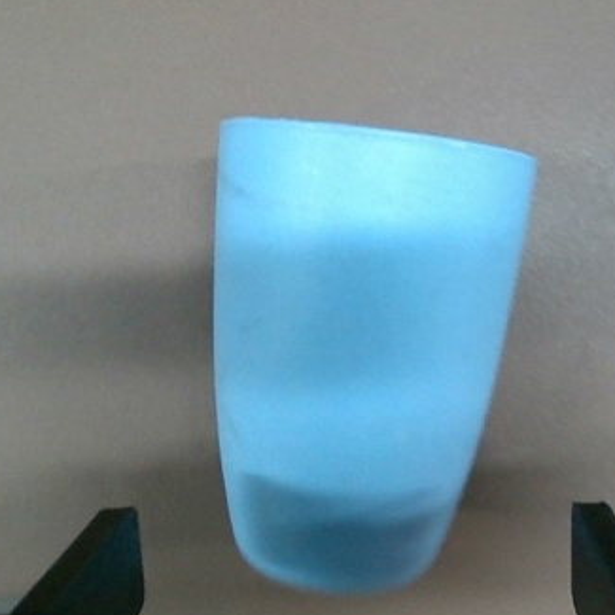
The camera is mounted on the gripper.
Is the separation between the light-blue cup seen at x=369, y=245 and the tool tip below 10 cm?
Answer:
Yes.
